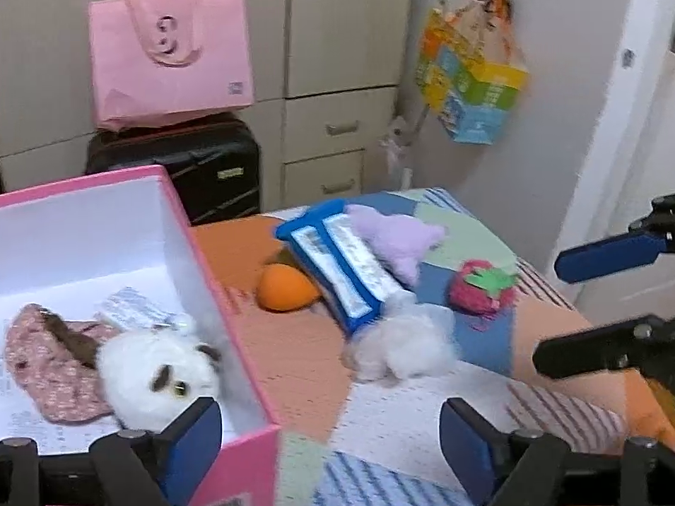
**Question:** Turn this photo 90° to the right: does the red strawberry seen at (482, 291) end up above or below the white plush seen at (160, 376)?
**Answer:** below

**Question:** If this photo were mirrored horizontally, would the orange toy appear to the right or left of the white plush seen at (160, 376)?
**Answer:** left

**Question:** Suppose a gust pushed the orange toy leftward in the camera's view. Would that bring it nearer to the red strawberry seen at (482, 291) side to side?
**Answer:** no

